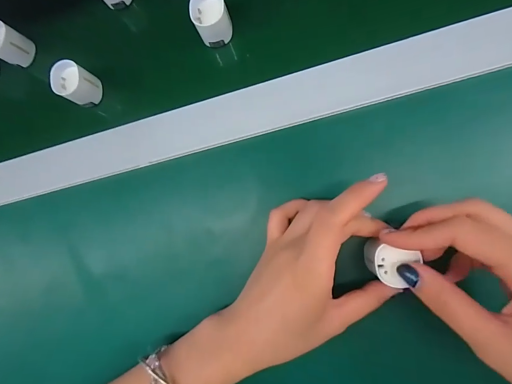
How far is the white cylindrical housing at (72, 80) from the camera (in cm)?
29.2
